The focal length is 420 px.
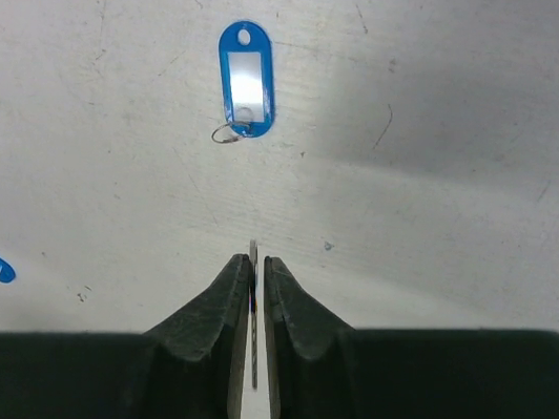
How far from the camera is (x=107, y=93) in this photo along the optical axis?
0.198 metres

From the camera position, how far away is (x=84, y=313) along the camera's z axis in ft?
1.024

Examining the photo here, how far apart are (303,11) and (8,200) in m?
0.226

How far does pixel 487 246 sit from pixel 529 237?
0.017 metres

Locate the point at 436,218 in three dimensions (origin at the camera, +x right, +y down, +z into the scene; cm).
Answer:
(7.0, 0.4, 18.7)

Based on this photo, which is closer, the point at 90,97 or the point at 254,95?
the point at 254,95

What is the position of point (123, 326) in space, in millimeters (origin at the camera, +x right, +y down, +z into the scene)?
(-118, 88, 306)

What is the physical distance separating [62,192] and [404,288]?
0.204 metres

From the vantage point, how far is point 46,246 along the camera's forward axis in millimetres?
279

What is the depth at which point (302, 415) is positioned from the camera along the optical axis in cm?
5.6

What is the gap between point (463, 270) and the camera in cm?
19.9

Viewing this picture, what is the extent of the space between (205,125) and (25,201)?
0.489 feet

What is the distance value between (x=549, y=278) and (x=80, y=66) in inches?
9.39

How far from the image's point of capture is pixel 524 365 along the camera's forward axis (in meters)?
0.033

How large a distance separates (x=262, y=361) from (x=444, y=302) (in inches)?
5.26

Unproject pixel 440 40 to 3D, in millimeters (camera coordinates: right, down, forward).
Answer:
(57, -60, 149)

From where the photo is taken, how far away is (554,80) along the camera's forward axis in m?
0.146

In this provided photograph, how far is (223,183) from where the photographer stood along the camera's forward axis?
8.21 inches

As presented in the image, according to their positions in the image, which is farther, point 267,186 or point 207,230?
point 207,230

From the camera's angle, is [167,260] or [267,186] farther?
[167,260]

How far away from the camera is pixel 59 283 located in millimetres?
299

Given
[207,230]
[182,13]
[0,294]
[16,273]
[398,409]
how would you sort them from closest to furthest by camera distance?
[398,409], [182,13], [207,230], [16,273], [0,294]

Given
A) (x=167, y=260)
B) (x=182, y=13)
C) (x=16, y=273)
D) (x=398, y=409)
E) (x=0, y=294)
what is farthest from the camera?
(x=0, y=294)
